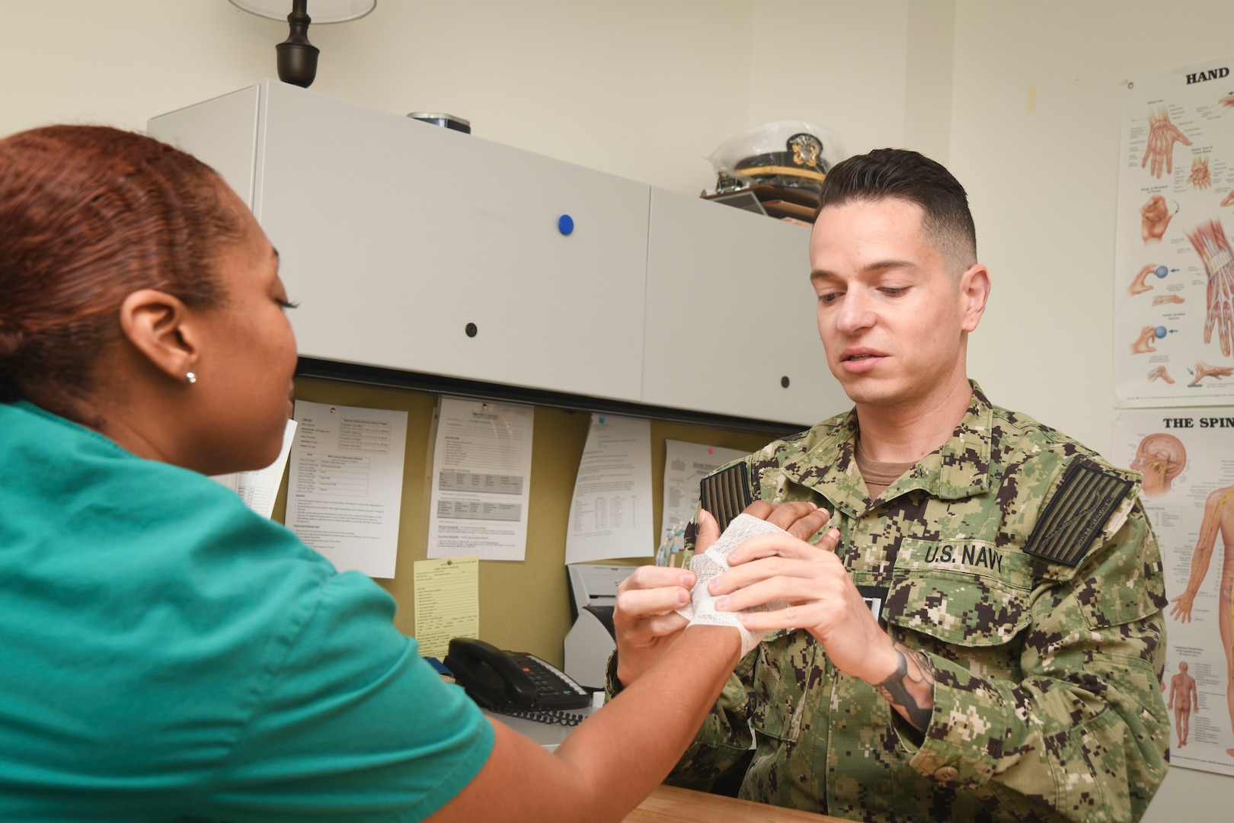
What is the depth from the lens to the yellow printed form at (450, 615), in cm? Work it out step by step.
Edge pixels: (439, 558), (441, 661)
Physical size parallel to the image plane ≈ 20.0 cm
Size in the image = √((441 − 439)² + (661 − 558)²) = 103 px
Focal length ≈ 1000 px
Depth = focal length × physical size ÷ size in the image = 1000 × 20.0 ÷ 103 = 194.2 cm
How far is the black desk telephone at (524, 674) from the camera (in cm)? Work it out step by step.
Edge pixels: (444, 663), (589, 702)
Physical size parallel to the image plane ≈ 25.5 cm
Size in the image = √((589 − 444)² + (702 − 663)²) = 150 px
Depth = focal length × physical size ÷ size in the image = 1000 × 25.5 ÷ 150 = 170.0 cm
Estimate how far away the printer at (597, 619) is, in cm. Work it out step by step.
Edge pixels: (601, 563), (597, 690)
Physical size parallel to the image plane ≈ 25.8 cm
Size in the image = √((601 − 597)² + (690 − 563)²) = 127 px
Depth = focal length × physical size ÷ size in the image = 1000 × 25.8 ÷ 127 = 203.1 cm
